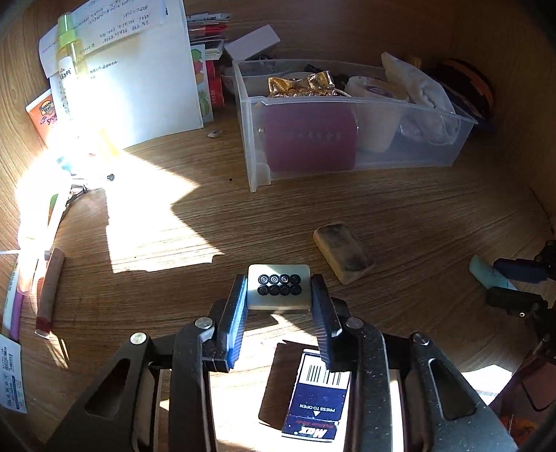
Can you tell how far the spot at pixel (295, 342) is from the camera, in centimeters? 11.0cm
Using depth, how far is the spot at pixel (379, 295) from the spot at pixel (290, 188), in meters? 0.108m
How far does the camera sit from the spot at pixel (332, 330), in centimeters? 7.5cm
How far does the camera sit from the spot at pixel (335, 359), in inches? 2.6in
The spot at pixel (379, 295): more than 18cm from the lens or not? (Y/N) N
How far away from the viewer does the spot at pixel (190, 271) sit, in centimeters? 13.7cm
